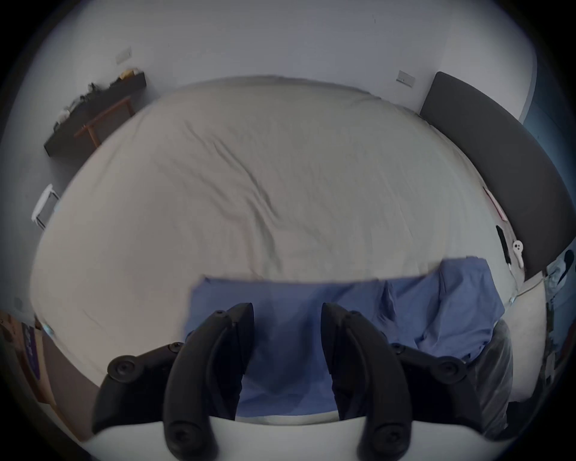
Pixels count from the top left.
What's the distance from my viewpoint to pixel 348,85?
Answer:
86.8 cm
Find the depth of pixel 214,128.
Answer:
34.8 cm
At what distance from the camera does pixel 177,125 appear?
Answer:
36.7 cm
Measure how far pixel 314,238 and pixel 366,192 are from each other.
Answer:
14.0 cm
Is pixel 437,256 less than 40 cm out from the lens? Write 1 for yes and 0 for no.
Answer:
1
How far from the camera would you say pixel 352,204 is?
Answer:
25.1 cm
